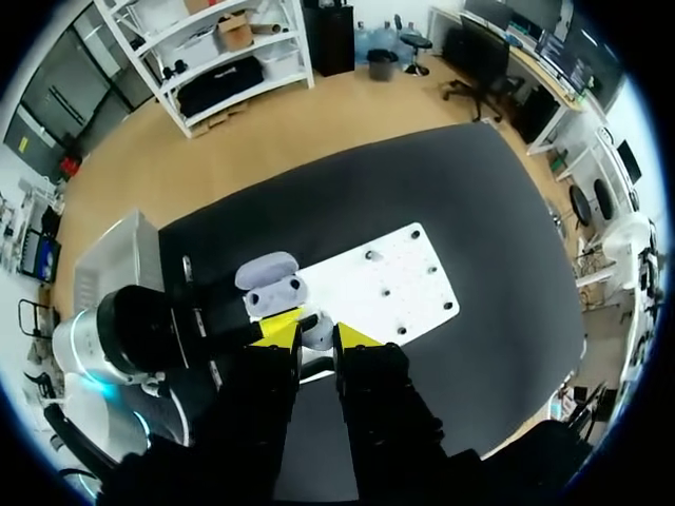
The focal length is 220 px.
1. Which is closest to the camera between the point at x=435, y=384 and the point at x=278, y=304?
the point at x=278, y=304
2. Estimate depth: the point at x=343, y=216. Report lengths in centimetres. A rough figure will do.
35 cm
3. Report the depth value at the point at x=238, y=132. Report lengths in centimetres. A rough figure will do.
145 cm
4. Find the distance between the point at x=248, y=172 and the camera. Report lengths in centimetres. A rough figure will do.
132 cm
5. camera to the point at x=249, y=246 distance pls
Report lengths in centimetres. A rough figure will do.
35 cm
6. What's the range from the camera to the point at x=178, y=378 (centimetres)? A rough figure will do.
29 cm
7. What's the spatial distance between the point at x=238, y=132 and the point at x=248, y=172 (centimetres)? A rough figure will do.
45 cm
